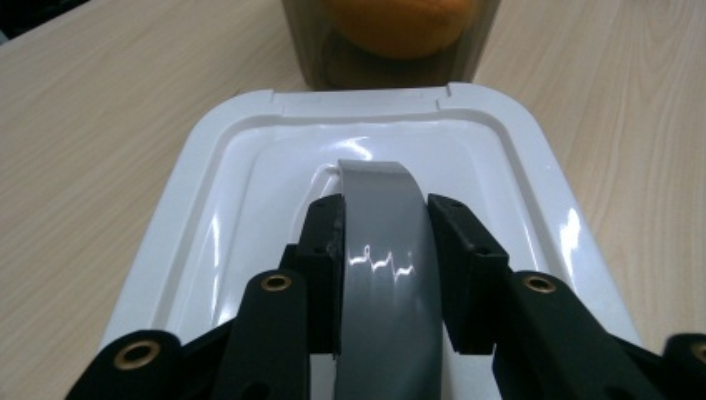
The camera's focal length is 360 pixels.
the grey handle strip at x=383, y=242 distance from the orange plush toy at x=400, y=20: 6.2 inches
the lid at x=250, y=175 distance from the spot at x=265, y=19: 9.6 inches
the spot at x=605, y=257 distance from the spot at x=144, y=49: 15.4 inches
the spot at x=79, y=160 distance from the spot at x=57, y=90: 3.9 inches
